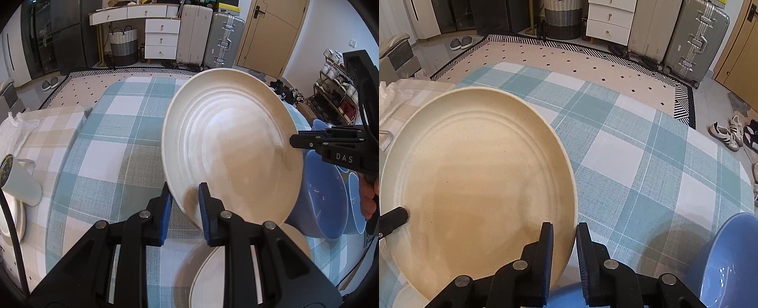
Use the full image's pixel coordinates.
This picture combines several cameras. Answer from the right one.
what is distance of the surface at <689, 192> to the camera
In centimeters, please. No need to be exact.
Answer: 24 cm
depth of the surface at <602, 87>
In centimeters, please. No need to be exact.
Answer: 36 cm
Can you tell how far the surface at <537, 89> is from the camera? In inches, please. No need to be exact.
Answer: 14 in
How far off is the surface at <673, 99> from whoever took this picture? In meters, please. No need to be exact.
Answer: 1.11 m
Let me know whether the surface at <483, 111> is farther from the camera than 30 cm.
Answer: no
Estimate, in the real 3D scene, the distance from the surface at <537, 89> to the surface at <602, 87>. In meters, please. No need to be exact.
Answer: 0.13 m
